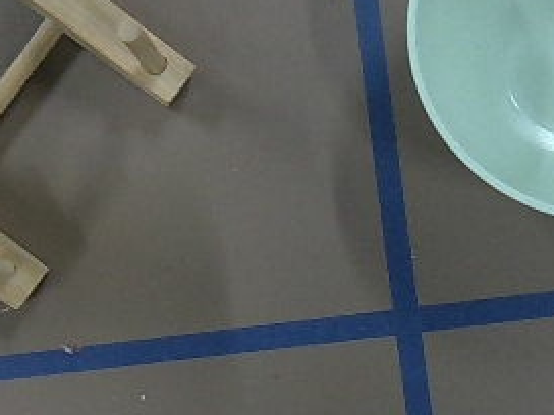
Input: Say the depth of the point at (25, 277). Roughly is fine.
Output: About 372 mm from the camera.
Input: If I'm looking through this camera, how far away is the point at (528, 367)? Roughly is fine.
Output: The camera is 364 mm from the point at (528, 367).
Input: The point at (284, 247) is less than 200 mm from camera, true?
Output: No
Input: distance from camera to the point at (375, 68)? Roughly is fine.
Output: It's 384 mm away.
Input: How far from the camera would you say the point at (218, 133) is? Roughly is fine.
Output: 389 mm.
Input: What distance separates the point at (284, 247) from the point at (375, 68)? Roughly is fine.
Output: Around 82 mm, point to point.
